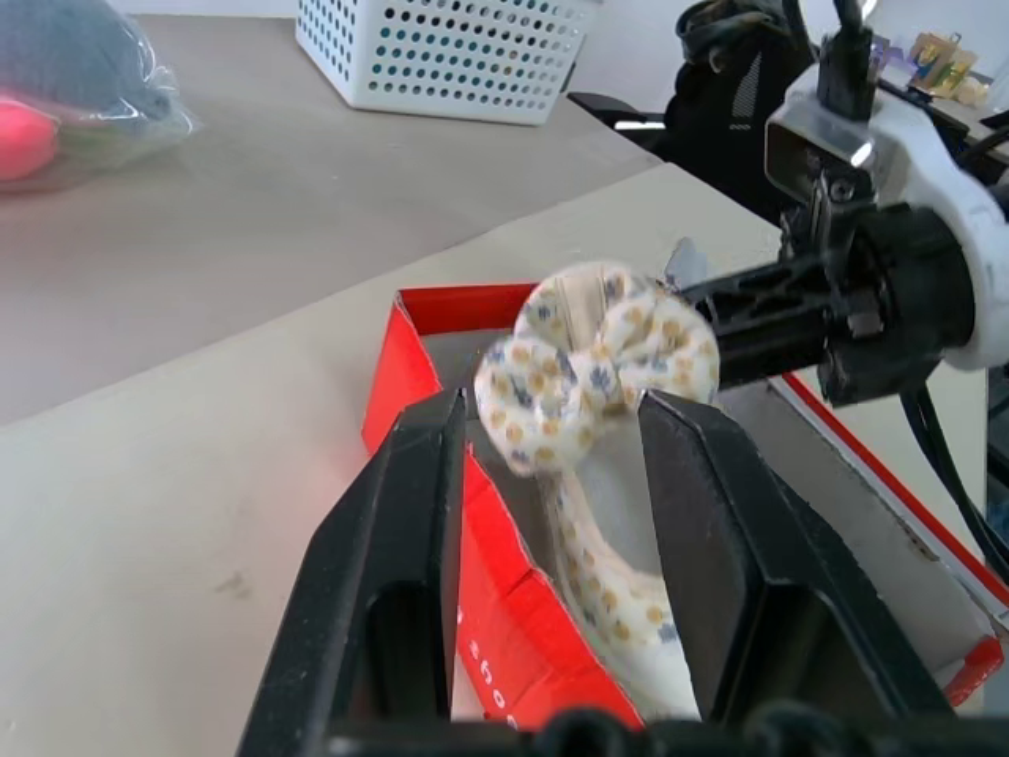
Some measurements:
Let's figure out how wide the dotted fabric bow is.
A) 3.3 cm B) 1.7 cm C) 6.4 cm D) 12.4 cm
C
